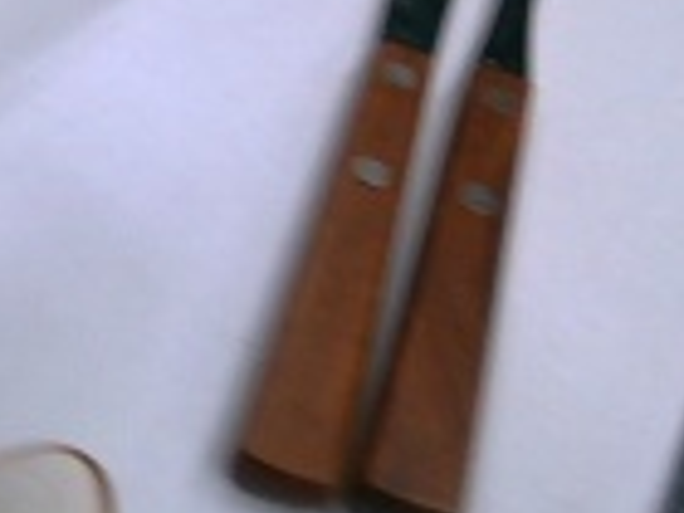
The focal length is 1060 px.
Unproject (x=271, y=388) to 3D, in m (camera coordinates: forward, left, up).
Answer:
(0.164, 0.011, -0.020)

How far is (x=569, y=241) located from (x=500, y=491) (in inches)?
2.11

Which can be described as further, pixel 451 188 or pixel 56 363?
pixel 451 188

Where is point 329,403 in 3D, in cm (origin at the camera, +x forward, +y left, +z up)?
(16.5, 0.3, -2.2)

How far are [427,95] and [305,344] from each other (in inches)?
2.62

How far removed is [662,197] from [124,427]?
115 mm

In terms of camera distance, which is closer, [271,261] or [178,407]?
[178,407]

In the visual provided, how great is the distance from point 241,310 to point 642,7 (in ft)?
0.42

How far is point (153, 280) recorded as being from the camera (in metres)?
0.18

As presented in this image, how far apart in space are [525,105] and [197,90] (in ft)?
0.21

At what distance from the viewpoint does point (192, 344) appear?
6.90 inches

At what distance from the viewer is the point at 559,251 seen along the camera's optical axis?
205 mm

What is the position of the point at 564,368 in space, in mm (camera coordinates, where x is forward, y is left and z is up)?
(189, -35, -18)

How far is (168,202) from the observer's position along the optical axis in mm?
191

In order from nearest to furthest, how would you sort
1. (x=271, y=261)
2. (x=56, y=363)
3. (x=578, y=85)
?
1. (x=56, y=363)
2. (x=271, y=261)
3. (x=578, y=85)

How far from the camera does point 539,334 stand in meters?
0.19

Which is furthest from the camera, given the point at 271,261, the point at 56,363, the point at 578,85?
the point at 578,85

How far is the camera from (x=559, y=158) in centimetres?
21.9

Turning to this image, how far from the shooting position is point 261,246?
19.0 cm

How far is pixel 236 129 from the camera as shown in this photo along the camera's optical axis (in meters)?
0.20

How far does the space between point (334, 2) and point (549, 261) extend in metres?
0.07

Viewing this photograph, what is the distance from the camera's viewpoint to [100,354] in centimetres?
17.0
